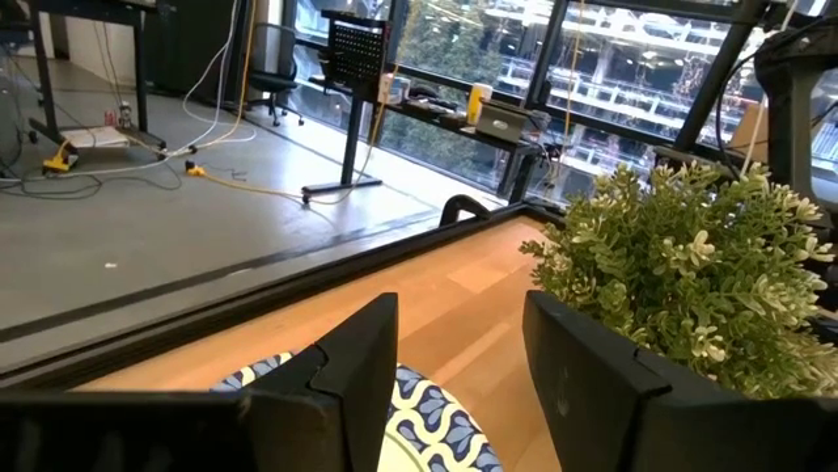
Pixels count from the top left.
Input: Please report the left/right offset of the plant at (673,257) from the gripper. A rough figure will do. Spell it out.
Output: thirteen centimetres to the right
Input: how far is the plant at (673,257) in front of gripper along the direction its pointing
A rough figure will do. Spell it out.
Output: twelve centimetres
